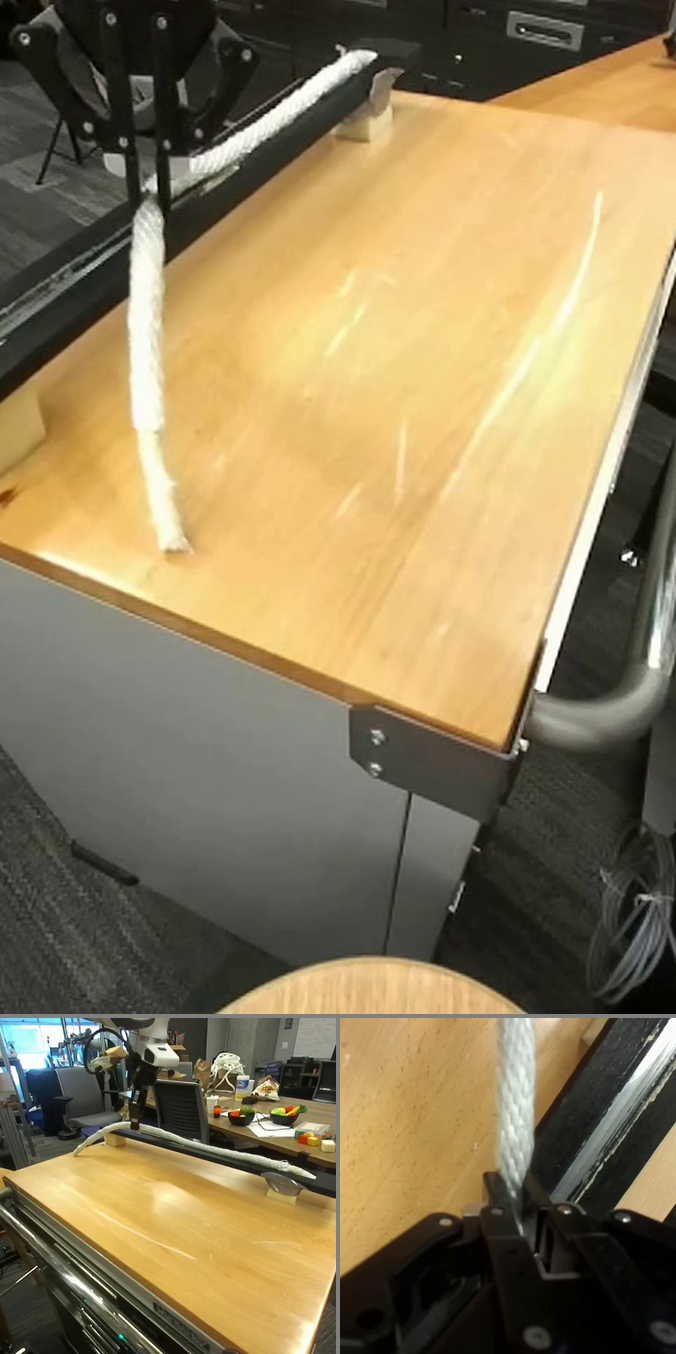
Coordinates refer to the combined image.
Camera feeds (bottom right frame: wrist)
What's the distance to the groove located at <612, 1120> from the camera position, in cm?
roughly 20.4 centimetres
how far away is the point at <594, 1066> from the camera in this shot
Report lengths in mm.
roughly 194 millimetres
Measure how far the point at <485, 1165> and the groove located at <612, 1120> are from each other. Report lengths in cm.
roughly 8.9 centimetres
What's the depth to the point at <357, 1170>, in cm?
roughly 22.1 centimetres
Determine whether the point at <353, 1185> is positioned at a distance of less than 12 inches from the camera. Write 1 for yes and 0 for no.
1
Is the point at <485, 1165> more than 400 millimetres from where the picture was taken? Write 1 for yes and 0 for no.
0
